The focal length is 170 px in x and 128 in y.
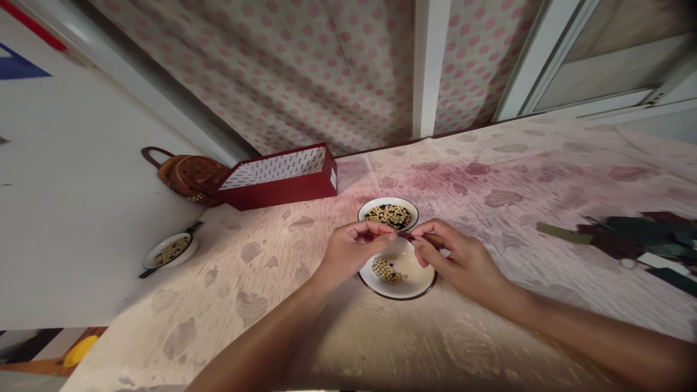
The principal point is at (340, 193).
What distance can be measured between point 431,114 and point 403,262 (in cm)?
58.6

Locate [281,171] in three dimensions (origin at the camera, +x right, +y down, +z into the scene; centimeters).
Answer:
(-21.7, -11.0, 62.9)

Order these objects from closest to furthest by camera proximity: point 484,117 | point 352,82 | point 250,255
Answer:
point 250,255 → point 352,82 → point 484,117

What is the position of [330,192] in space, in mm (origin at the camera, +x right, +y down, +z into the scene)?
(-27, -5, 462)

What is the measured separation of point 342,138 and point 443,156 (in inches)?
15.95

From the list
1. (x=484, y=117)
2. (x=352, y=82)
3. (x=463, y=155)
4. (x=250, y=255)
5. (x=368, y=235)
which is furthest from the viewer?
(x=484, y=117)

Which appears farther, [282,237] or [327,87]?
[327,87]

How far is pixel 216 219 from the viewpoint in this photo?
0.531 metres

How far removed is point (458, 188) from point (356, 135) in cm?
52.5

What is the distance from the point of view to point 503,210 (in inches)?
12.50

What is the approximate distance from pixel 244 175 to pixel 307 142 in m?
0.324

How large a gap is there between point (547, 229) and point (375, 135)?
659 mm

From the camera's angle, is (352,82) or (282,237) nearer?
(282,237)

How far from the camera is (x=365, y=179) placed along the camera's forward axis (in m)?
0.495

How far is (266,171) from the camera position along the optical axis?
2.069ft

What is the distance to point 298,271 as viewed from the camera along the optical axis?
12.84 inches

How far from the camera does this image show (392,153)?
0.578 m

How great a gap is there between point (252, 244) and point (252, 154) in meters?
0.690

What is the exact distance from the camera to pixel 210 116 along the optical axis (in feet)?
2.403

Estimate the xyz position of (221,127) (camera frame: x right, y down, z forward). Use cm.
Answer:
(-54.1, -39.7, 76.9)

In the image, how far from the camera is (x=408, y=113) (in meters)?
0.631

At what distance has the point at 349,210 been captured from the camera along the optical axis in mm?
414

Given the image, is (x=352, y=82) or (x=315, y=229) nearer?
(x=315, y=229)
